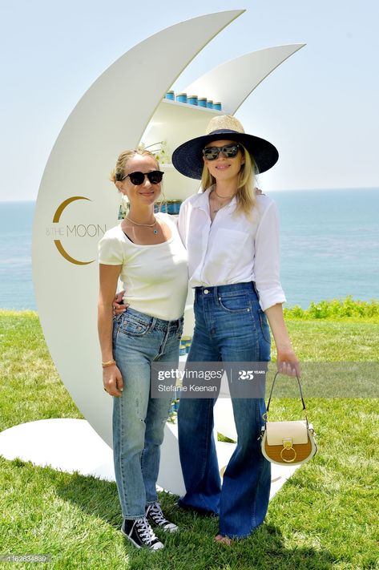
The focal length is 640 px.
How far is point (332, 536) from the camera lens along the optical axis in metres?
2.93

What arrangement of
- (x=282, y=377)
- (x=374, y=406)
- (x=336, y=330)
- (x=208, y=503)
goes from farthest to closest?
(x=336, y=330), (x=282, y=377), (x=374, y=406), (x=208, y=503)

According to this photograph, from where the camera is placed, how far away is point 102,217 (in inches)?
125

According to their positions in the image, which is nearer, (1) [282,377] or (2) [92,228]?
(2) [92,228]

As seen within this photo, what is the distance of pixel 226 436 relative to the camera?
4242mm

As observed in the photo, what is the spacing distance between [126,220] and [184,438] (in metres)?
1.05

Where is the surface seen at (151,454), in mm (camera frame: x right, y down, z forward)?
(-171, 753, 2848)

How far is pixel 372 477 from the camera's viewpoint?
358cm

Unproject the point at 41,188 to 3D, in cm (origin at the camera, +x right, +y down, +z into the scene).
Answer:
(-76, -49, 330)

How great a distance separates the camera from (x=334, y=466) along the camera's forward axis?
3.73 m

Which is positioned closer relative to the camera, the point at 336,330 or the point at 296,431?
the point at 296,431

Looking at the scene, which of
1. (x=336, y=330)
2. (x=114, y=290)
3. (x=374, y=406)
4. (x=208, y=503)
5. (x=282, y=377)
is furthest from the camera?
(x=336, y=330)

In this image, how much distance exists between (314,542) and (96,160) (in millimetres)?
2057

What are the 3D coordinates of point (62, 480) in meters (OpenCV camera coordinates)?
(-0.68, 1.06, 3.47)

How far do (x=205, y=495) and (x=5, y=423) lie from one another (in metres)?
2.01

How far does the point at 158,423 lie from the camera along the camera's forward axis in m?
2.78

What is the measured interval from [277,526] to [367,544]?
41cm

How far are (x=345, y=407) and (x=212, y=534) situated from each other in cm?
228

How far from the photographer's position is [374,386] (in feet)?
18.2

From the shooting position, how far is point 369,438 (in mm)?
4176

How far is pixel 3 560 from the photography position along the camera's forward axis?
267 cm

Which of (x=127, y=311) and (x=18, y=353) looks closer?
(x=127, y=311)

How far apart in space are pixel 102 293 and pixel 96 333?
2.82ft
